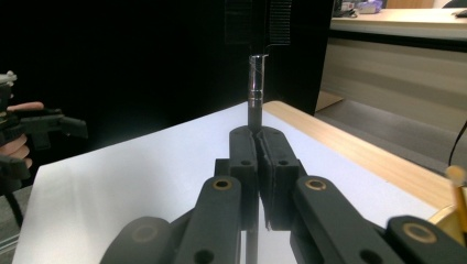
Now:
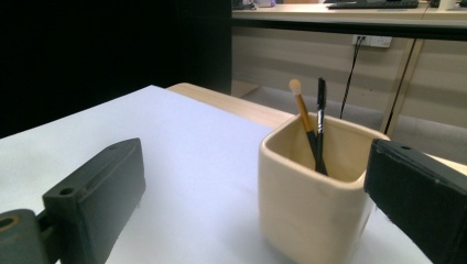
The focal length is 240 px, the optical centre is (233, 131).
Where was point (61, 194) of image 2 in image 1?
on the gripper
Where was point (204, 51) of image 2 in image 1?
[293, 60]
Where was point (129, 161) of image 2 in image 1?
on the gripper
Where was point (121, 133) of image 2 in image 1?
[220, 153]
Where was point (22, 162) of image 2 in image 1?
[142, 168]
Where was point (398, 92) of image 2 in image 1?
out of view
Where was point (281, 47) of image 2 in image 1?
[381, 61]
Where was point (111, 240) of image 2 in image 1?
on the gripper
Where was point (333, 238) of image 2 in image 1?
out of view
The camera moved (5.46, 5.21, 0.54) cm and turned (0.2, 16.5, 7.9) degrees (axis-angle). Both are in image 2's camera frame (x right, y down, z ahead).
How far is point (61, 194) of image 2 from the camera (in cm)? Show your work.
In image 1: it moves with the camera, so can't triangulate
Depth: about 5.7 cm
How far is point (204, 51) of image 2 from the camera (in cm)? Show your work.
In image 1: (293, 60)
Lens distortion: small
Without the rotation = (293, 60) rotated by (-0.2, -16.5, -7.9) degrees = (213, 60)
Parallax in x = 213 - 204 = 9 px, too small to triangulate
Depth: about 142.2 cm
